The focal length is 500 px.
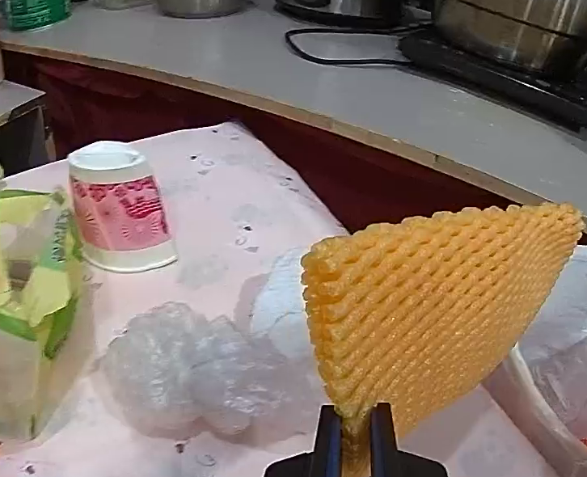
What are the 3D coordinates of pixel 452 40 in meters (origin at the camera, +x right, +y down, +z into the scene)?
(0.211, -0.280, 0.628)

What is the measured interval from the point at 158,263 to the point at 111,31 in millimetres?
557

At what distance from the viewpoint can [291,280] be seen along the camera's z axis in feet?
1.010

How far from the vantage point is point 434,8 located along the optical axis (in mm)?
638

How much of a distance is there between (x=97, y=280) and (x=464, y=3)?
547 millimetres

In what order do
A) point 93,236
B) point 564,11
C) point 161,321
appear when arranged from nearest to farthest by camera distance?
point 161,321, point 93,236, point 564,11

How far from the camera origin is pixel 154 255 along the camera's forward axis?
350 millimetres

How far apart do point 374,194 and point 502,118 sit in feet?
0.624

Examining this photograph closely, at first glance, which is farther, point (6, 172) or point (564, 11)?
point (6, 172)

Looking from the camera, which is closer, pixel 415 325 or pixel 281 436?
pixel 415 325

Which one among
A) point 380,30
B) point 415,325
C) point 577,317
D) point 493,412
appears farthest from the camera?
point 380,30

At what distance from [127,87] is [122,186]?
1.367 ft

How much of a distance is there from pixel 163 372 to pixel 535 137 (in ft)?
1.618

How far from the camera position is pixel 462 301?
0.375 ft

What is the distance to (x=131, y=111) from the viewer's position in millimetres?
696

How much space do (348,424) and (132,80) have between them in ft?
2.126

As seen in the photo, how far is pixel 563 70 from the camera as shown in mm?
588

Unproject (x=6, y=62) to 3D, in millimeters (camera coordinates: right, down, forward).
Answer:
(-532, -330, 764)

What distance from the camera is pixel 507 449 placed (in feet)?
0.821

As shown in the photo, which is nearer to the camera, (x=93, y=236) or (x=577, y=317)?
(x=93, y=236)

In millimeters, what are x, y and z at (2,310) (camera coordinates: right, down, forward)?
(-138, 30, 203)

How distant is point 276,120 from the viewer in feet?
1.838

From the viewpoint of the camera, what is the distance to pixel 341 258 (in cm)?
10.1
